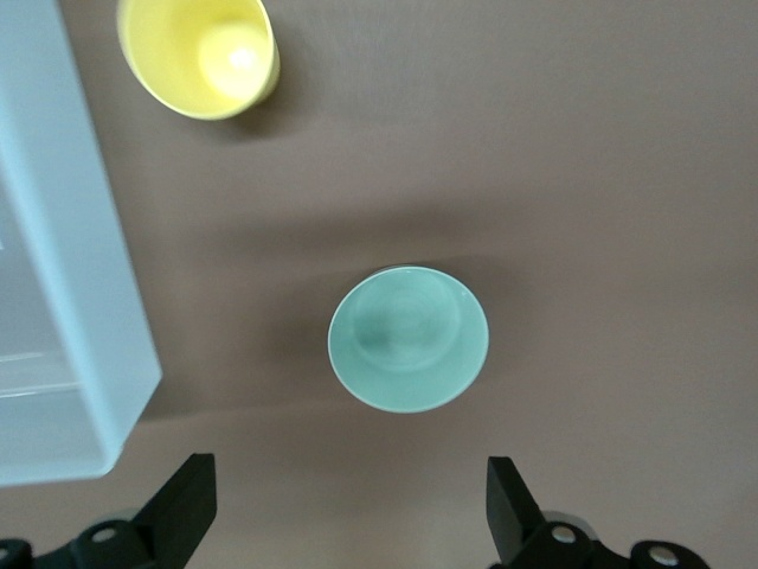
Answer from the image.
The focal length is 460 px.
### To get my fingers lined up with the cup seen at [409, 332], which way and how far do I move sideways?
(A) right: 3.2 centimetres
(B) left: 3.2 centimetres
(A) right: 3.2 centimetres

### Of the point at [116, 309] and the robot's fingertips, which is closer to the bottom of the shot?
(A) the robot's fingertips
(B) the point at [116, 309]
(A) the robot's fingertips

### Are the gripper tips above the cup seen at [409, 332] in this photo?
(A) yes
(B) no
(B) no

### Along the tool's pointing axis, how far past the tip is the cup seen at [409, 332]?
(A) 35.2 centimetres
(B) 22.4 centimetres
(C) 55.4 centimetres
(B) 22.4 centimetres

